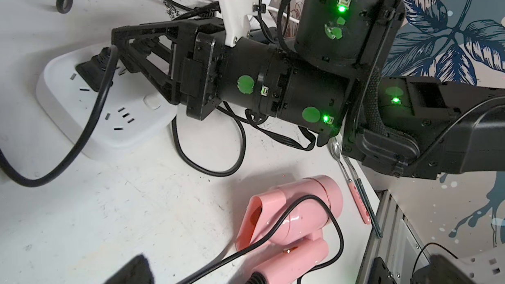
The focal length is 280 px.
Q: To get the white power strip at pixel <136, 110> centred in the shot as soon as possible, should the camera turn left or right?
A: Left
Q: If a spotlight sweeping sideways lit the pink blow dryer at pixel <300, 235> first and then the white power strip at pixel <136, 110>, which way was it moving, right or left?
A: Left
